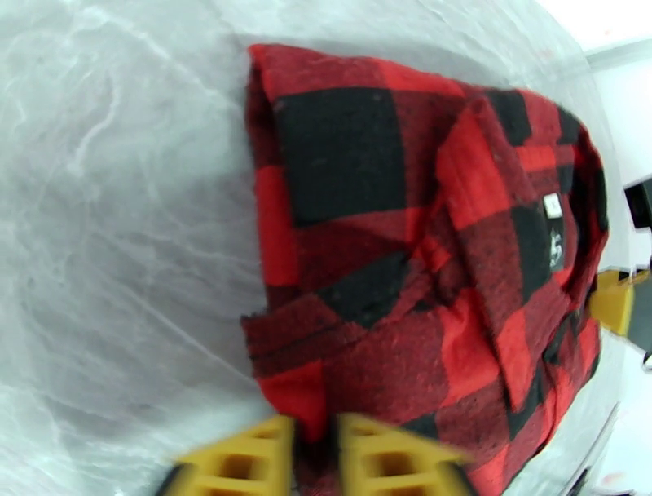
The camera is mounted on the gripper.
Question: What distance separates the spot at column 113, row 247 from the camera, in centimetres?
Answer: 9.4cm

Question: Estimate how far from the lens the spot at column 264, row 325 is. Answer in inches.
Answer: 4.2in

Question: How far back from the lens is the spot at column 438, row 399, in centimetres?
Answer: 10.6cm

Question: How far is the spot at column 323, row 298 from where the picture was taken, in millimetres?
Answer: 106mm

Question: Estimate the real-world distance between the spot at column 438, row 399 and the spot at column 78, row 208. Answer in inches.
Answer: 5.4in

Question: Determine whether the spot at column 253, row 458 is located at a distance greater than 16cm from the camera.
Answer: no

